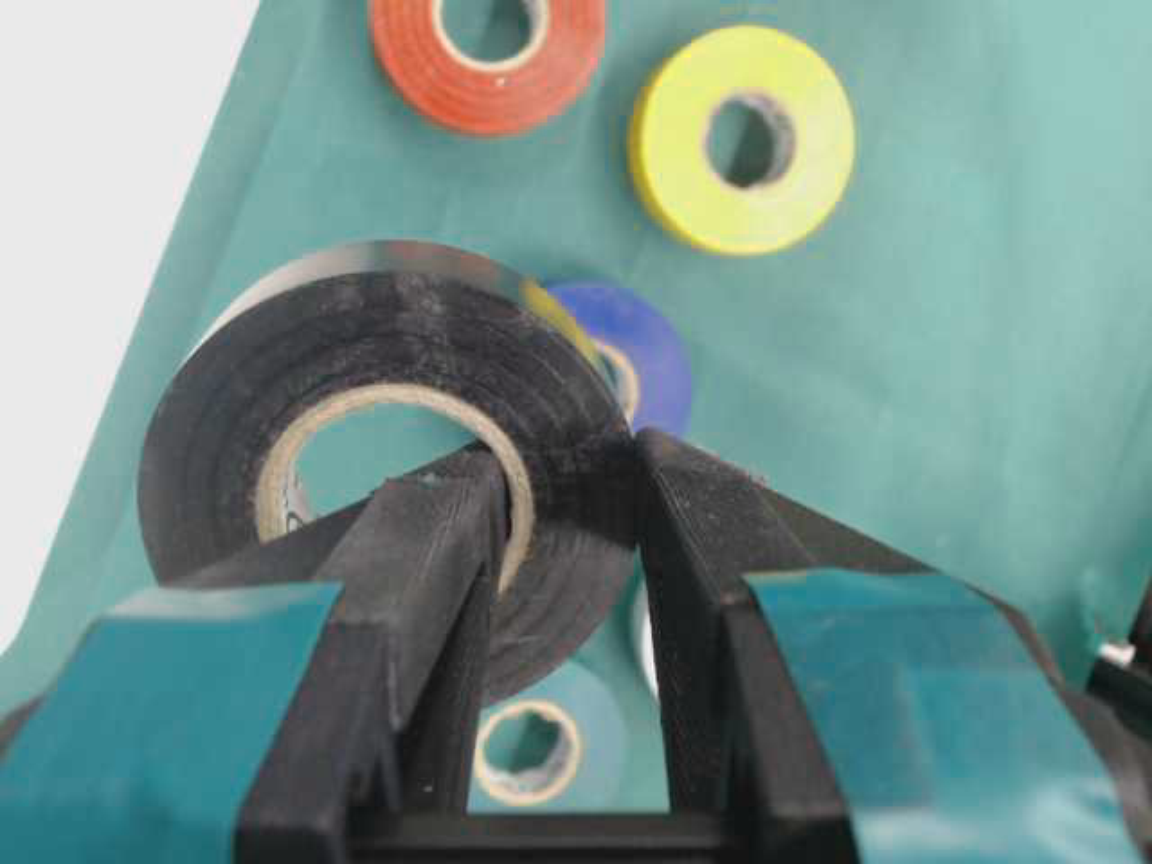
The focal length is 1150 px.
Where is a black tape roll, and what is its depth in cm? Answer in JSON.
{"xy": [362, 324], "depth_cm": 12.6}
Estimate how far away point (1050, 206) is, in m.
0.432
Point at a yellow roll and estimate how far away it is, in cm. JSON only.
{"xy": [758, 67], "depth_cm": 38.4}
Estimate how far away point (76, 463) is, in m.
0.335
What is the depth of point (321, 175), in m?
0.377
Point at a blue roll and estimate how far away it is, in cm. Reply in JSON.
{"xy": [645, 355], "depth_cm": 39.0}
